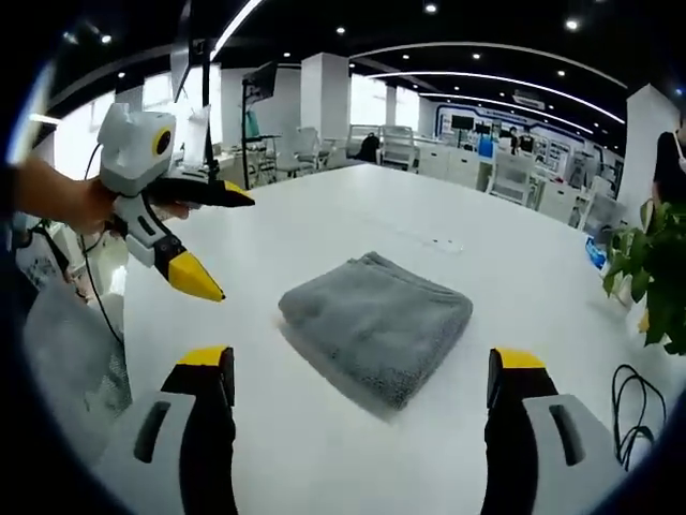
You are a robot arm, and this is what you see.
Q1. Now find how far the surface at (x=407, y=380) is from the surface at (x=423, y=413). Report lengths in cm. No need to be exact. Answer in JSON.
A1. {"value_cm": 5}

Q2. Now find how far the surface at (x=479, y=282) is from the surface at (x=368, y=312). Report lengths in cm. No need to be exact. Answer in JSON.
A2. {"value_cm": 22}

Q3. Now find how far the surface at (x=272, y=64) is from the surface at (x=402, y=215). Report lengths in cm. No need to be exact. Answer in JSON.
A3. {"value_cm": 181}

Q4. Where along the depth axis is the surface at (x=479, y=282), counting from the camera (cm)? No need to be exact. Answer in JSON.
A4. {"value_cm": 34}

